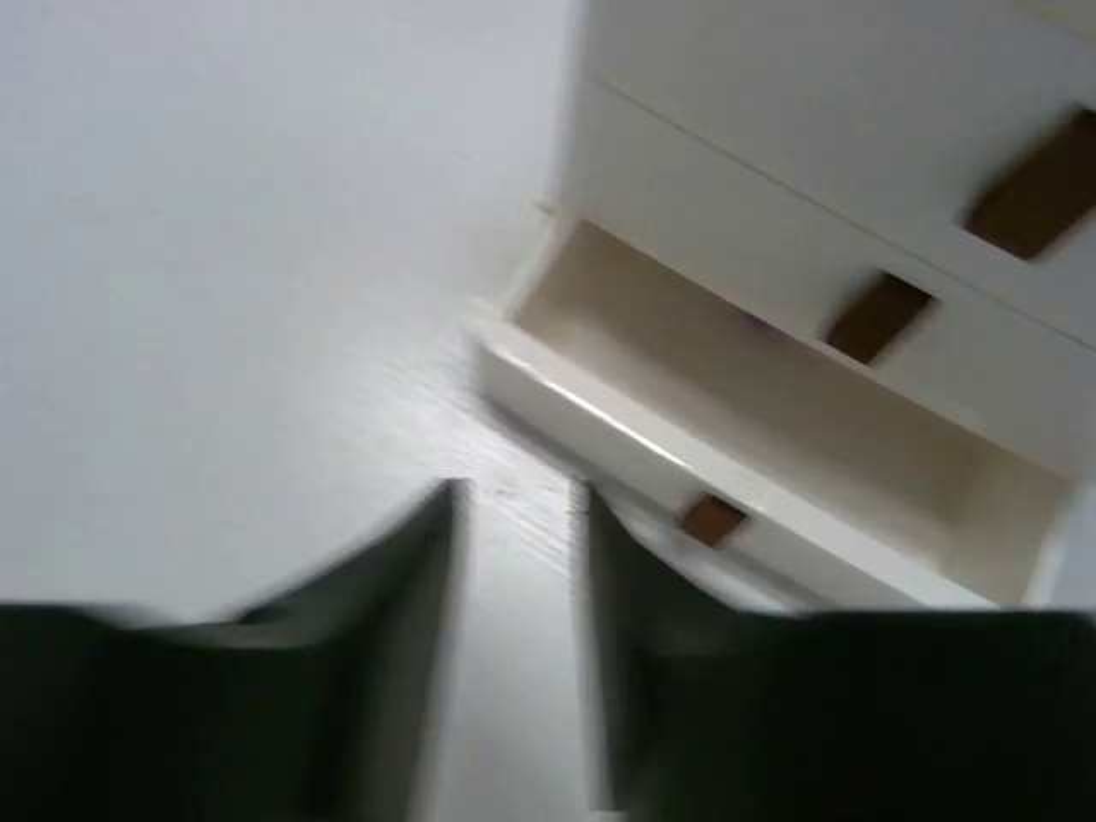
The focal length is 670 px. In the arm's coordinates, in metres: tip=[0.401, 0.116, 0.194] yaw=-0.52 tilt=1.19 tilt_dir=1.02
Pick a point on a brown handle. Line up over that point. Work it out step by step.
Brown handle: at (1045, 196)
Spot straight below the gripper: (508, 568)
Offset right in the picture ≈ 0.119 m
Offset up in the picture ≈ 0.067 m
Picture right, in the arm's axes = (cos(yaw), sin(yaw)) = (cos(-0.52), sin(-0.52)) = (0.868, -0.497)
Picture up, in the arm's axes = (-sin(yaw), cos(yaw)) = (0.497, 0.868)
Move = offset right · picture right + offset up · picture up = 0.119 · (0.868, -0.497) + 0.067 · (0.497, 0.868) = (0.137, -0.001) m
New position = tip + move = (0.401, 0.116) + (0.137, -0.001) = (0.538, 0.115) m
Length of the move = √(0.137² + (-0.001)²) = 0.137 m
Lined up to begin with (within 0.02 m)? 0.137 ≥ 0.02, so no
